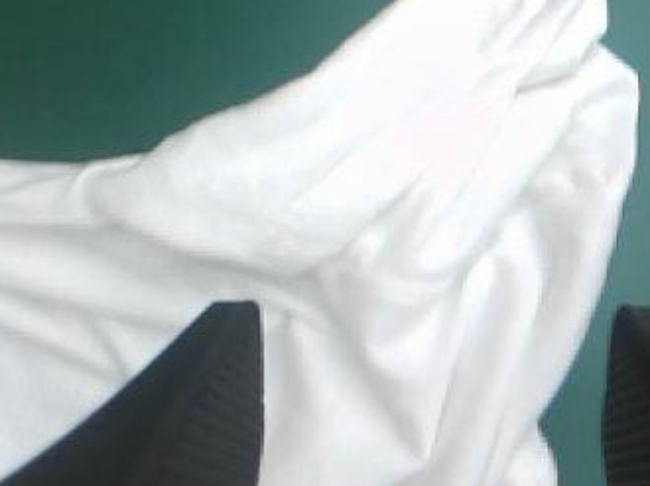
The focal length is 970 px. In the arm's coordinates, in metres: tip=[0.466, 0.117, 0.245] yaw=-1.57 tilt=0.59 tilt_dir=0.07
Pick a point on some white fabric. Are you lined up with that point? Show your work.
White fabric: at (410, 203)
Spot straight below the gripper: (449, 355)
Error right in the picture: about -0.012 m
Error up in the picture: about 0.042 m
Picture right, in the arm's axes = (cos(yaw), sin(yaw)) = (cos(-1.57), sin(-1.57)) = (0.001, -1.000)
Picture up, in the arm's axes = (-sin(yaw), cos(yaw)) = (1.000, 0.001)
Move = error right * picture right + error up * picture up = -0.012 * (0.001, -1.000) + 0.042 * (1.000, 0.001) = (0.042, 0.012) m
New position = tip + move = (0.466, 0.117) + (0.042, 0.012) = (0.508, 0.129) m
Distance to move = sqrt(0.042^2 + 0.012^2) = 0.044 m
Lined up (within 0.02 m)? 0.044 >= 0.02, so no
